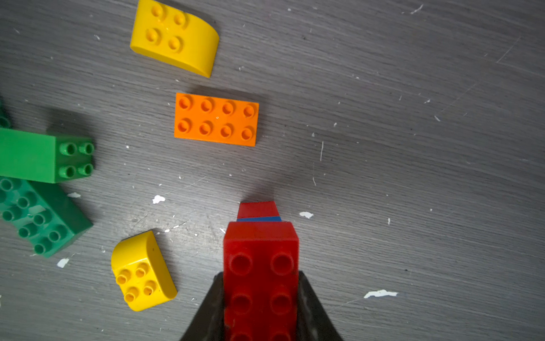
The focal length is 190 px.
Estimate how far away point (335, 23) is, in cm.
15.4
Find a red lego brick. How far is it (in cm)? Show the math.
Position in the image: (260, 245)
Opposite edges: (223, 281), (298, 281)
Size in the image = 298 − 223 = 75 px
Real size ≈ 2.9 cm
Distance from the camera = focal length × real size / size in the image = 190 × 2.9 / 75 = 7.3 cm
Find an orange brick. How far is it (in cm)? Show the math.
Position in the image: (211, 118)
Opposite edges: (175, 115), (257, 124)
Size in the image = √((257 − 175)² + (124 − 115)²) = 82 px
Real size ≈ 6.1 cm
Distance from the camera = focal length × real size / size in the image = 190 × 6.1 / 82 = 14.1 cm
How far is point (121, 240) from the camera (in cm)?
17.2
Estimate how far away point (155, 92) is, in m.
0.157
